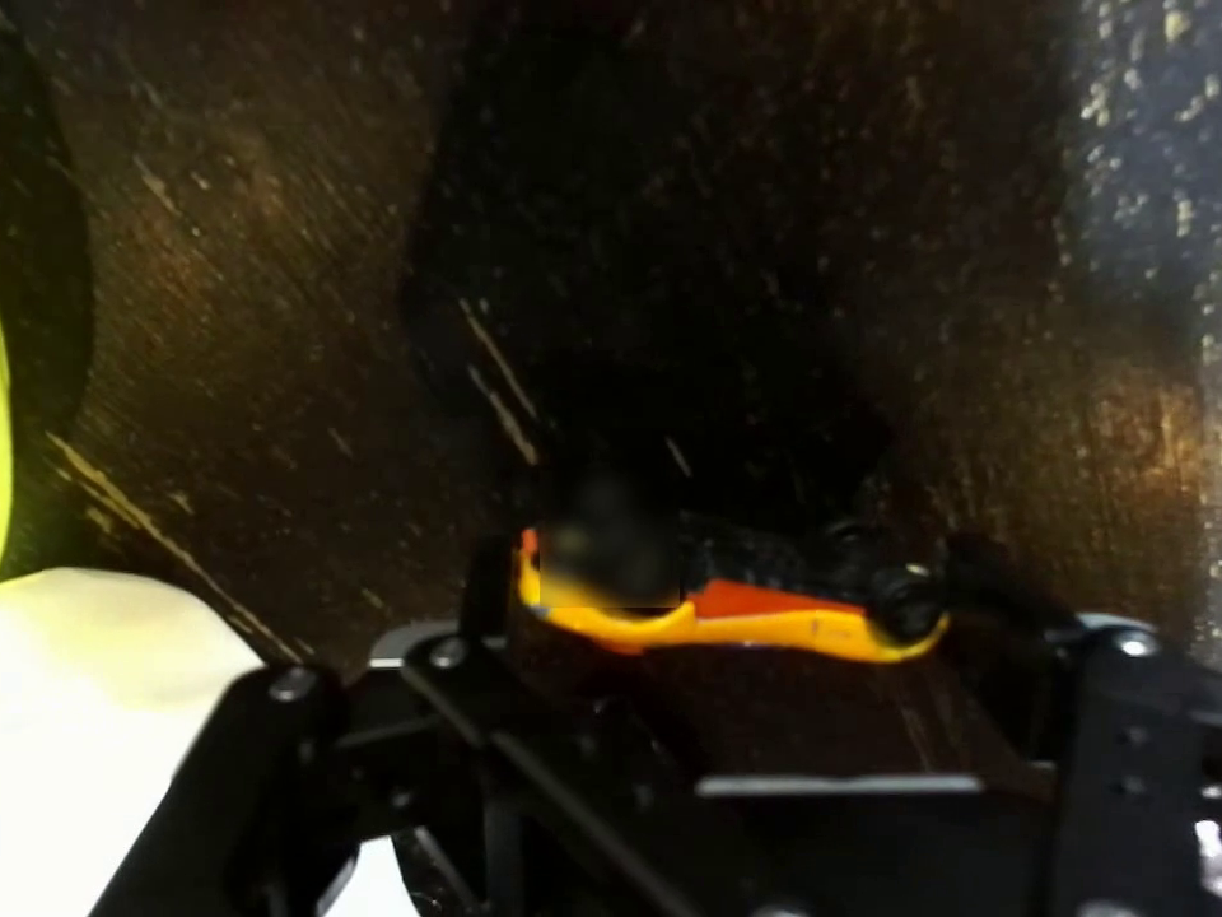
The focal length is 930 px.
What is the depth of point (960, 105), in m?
0.128
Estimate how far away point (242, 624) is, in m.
0.190
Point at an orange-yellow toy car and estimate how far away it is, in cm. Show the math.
Location: (695, 581)
Edge pixels: (518, 579), (940, 595)
Span in pixels = √((940 - 518)² + (595 - 579)²) = 422 px
Actual span ≈ 6.7 cm
Depth = focal length × actual span / span in pixels = 930 × 6.7 / 422 = 14.8 cm
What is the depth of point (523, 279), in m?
0.143
